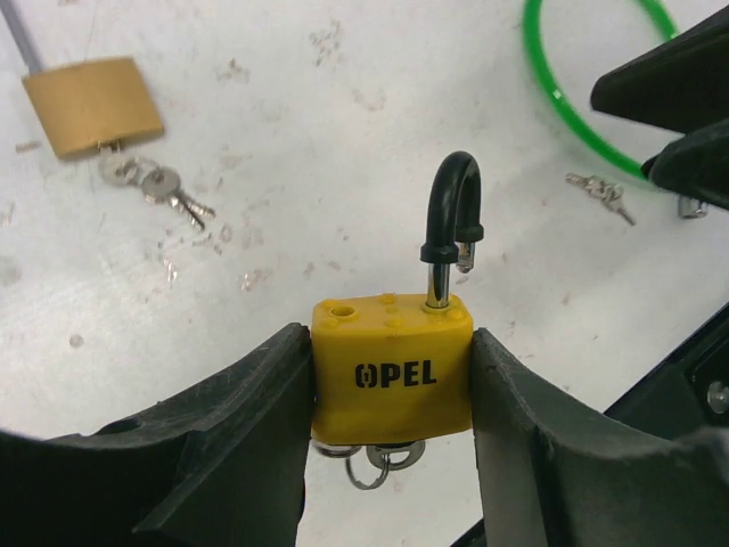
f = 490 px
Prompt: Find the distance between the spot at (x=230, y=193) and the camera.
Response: 31.7 centimetres

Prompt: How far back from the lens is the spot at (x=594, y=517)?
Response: 4.9 centimetres

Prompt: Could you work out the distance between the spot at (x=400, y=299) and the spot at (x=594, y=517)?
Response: 9.8 centimetres

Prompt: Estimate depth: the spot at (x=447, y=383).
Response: 13.3 centimetres

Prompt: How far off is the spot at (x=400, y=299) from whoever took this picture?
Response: 14.5 centimetres

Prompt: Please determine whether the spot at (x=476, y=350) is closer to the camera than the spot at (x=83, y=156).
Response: Yes

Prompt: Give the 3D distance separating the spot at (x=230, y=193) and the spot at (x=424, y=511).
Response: 24.8 centimetres

